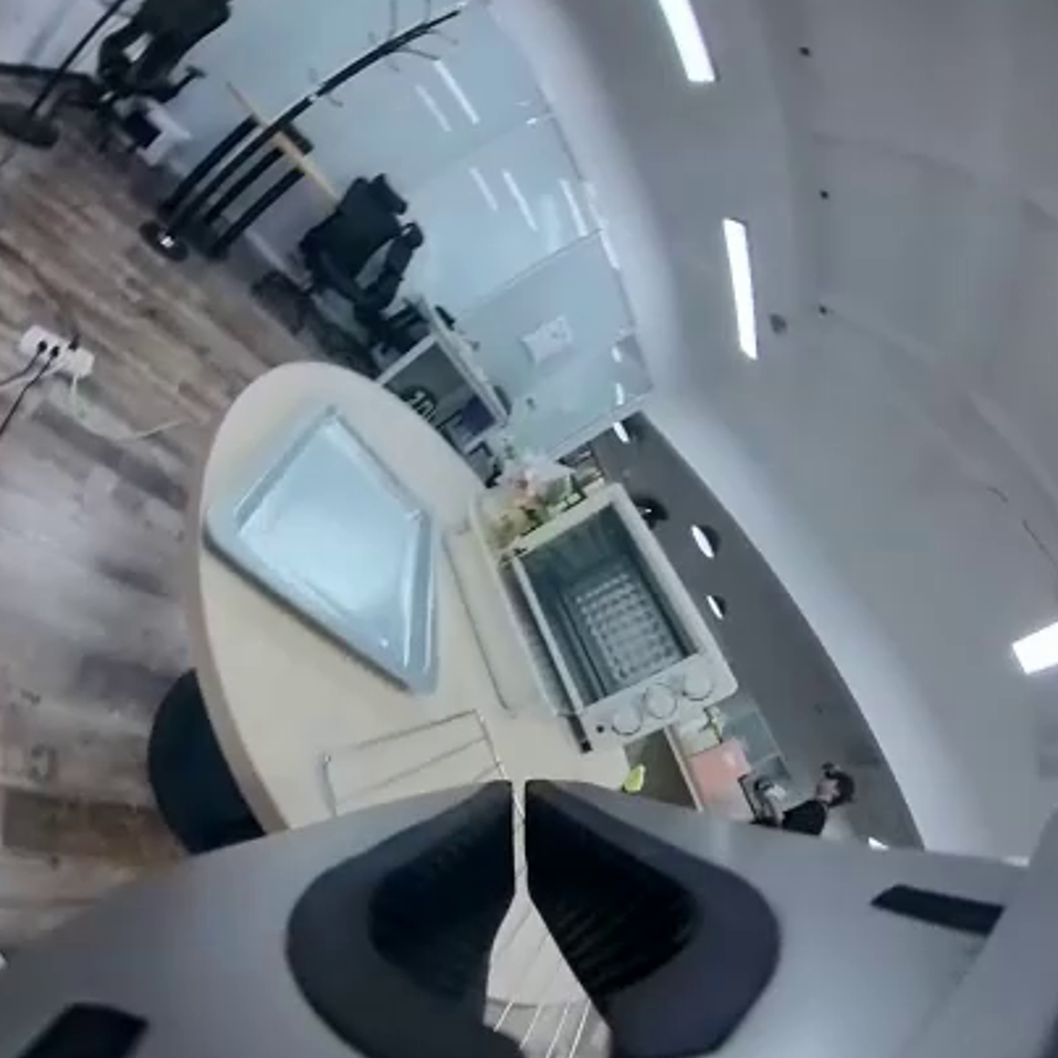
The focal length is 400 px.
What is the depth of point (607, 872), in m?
0.071
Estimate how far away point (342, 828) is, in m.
0.075
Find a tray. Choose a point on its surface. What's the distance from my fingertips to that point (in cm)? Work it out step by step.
Where the fingertips would meet: pixel (541, 772), depth ≈ 11.0 cm
Tray: pixel (332, 539), depth ≈ 33.2 cm
Ahead = object depth − fingertip depth = 33.2 − 11.0 = 22.2 cm
Right of the fingertips ≈ -16.9 cm
Down from the fingertips ≈ -9.8 cm
Straight-line distance = √(ahead² + right² + down²) = √(22.2² + (-16.9)² + (-9.8)²) = 29.6 cm
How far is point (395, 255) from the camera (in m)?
2.335
